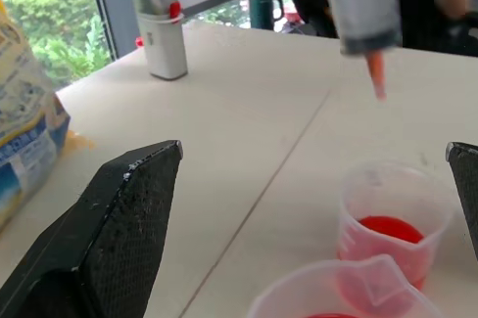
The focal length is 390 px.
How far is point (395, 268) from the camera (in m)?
0.20
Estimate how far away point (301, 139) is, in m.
0.45
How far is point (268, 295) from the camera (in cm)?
20.6
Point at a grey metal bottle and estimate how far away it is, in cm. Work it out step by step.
Position in the image: (157, 9)
Edges: (137, 15), (180, 7)
Span in the image = sqrt((180 - 137)^2 + (15 - 7)^2) = 44 px
Actual span ≈ 6.1 cm
Depth = focal length * actual span / span in the image = 390 * 6.1 / 44 = 54.1 cm
